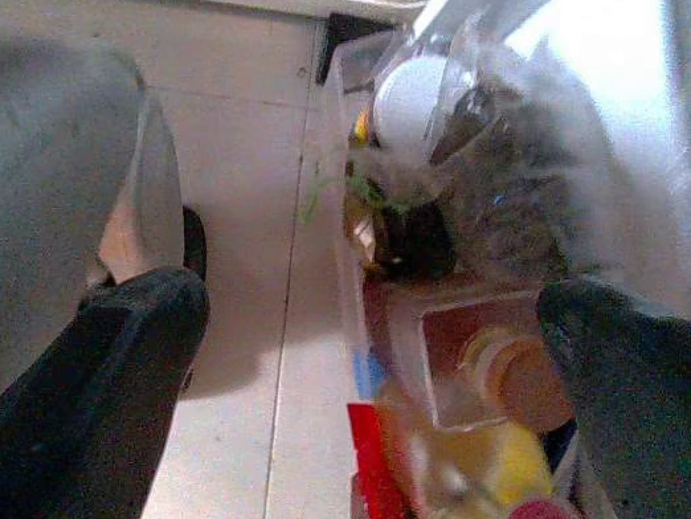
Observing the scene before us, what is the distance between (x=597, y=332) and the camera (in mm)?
84

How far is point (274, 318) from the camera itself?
0.568 metres

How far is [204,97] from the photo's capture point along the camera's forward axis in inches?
21.28

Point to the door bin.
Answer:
(360, 315)

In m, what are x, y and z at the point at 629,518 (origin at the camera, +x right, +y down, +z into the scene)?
(0.041, 0.038, 0.080)

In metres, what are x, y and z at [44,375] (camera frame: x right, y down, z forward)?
(-0.037, 0.014, 0.064)

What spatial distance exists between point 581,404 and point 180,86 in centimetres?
52.7

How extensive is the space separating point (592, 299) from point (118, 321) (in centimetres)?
7.3

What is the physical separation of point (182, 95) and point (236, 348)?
10.56 inches

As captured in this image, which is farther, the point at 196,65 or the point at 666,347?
the point at 196,65

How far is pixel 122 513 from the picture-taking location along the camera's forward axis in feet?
0.225

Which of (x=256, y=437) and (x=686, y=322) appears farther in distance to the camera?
(x=256, y=437)

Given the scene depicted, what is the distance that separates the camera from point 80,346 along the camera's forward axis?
0.223 feet

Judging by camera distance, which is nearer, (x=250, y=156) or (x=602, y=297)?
(x=602, y=297)

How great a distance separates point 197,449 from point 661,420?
566 millimetres

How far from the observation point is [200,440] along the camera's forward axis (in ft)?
1.873

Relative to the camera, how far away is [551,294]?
0.099 meters

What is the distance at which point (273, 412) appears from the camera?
1.912 feet
